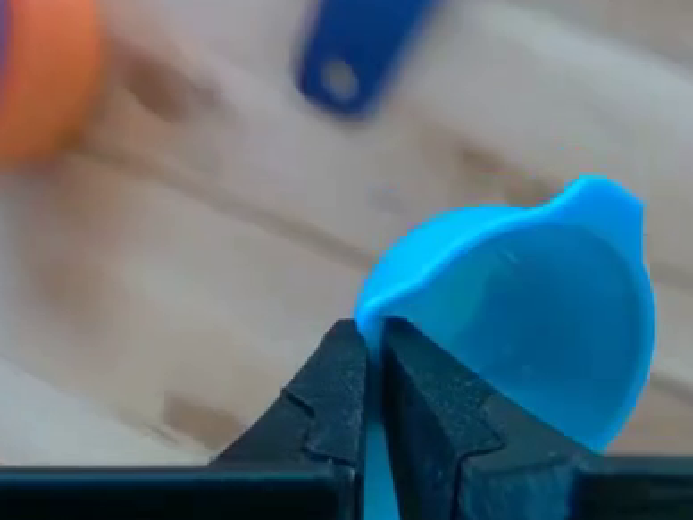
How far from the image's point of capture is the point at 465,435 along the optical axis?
0.214 feet

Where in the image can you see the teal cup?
[520, 324]

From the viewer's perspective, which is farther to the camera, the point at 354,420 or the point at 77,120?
the point at 77,120

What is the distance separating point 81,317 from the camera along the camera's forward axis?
206 millimetres

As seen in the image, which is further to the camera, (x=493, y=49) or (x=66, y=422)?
(x=66, y=422)

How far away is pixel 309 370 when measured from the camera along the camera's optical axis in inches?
3.23

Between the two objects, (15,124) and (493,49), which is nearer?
(15,124)

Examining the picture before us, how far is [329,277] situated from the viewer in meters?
0.198

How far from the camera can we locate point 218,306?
0.202 m

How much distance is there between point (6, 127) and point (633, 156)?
0.187 meters

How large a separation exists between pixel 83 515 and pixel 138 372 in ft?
0.608

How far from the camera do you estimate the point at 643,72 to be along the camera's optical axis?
7.11 inches

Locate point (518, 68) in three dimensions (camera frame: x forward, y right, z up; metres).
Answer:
(0.183, 0.054, 0.060)

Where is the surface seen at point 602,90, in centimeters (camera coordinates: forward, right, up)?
(18.2, 8.0, 5.3)

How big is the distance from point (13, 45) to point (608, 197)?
0.472 ft

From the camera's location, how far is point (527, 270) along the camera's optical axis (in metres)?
0.125

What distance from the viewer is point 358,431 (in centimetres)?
6.5

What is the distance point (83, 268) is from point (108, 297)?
1.4 centimetres
